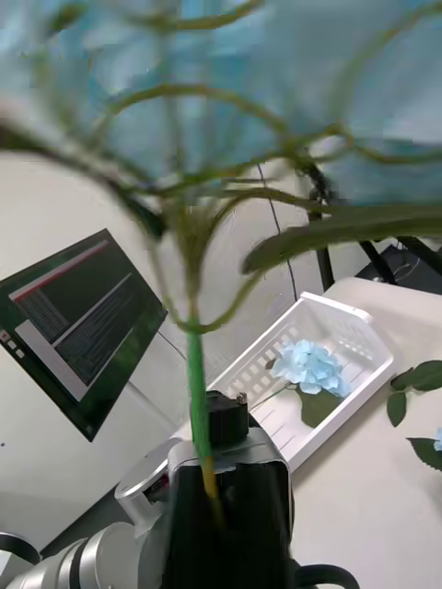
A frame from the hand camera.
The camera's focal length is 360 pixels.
Where along the depth axis is point 327,543, counting from the camera?
=> It's roughly 0.48 m from the lens.
depth from camera for point 261,313
=> 2.28 m, roughly.
How much distance separates the camera from point 21,415?
=> 2.20 m.
